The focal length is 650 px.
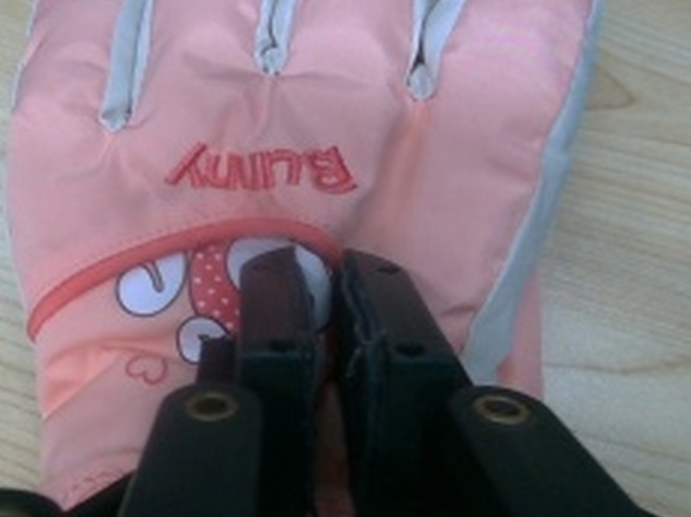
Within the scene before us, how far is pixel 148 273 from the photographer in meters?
0.093

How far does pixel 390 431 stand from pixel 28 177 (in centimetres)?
6.9

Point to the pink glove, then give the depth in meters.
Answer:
(294, 162), 0.103 meters

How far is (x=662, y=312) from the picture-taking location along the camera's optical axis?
147 mm

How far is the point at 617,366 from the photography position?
14.0 centimetres

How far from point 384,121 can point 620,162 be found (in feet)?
0.248

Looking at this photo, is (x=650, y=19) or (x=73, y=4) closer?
(x=73, y=4)

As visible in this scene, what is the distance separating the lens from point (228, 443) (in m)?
0.065

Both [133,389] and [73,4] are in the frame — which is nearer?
[133,389]

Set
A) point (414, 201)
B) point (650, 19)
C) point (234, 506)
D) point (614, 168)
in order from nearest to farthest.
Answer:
point (234, 506) < point (414, 201) < point (614, 168) < point (650, 19)

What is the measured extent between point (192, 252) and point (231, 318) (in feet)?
0.038

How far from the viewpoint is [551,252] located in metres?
0.148

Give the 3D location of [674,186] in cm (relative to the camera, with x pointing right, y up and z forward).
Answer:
(7.4, 1.6, 16.0)

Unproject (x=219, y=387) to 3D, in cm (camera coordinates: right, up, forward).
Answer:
(-1.5, -1.5, 7.4)

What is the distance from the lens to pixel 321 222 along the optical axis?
0.102m

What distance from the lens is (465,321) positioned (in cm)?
10.4

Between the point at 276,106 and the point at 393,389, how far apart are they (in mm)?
51

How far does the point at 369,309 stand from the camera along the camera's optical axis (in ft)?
0.290
